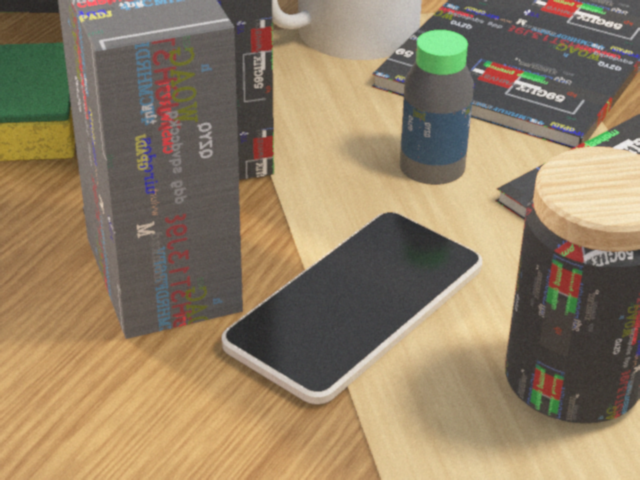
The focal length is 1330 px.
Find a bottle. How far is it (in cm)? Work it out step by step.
Pixel: (437, 110)
Edge pixels: (431, 184), (442, 30)
Size in the image = sqrt((442 - 431)**2 + (184 - 30)**2) = 154 px
True size ~ 9.7 cm
Depth = focal length * true size / size in the image = 1330 * 9.7 / 154 = 83.8 cm
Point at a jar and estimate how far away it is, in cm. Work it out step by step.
Pixel: (579, 289)
Edge pixels: (572, 150), (572, 422)
Size in the image = 422 - 150 = 272 px
True size ~ 13.7 cm
Depth = focal length * true size / size in the image = 1330 * 13.7 / 272 = 67.0 cm
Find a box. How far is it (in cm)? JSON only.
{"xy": [158, 155], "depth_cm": 65.7}
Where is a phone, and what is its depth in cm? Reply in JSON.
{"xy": [351, 306], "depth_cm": 73.1}
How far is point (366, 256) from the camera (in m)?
0.765
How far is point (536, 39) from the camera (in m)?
0.957
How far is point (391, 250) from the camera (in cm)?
77.0
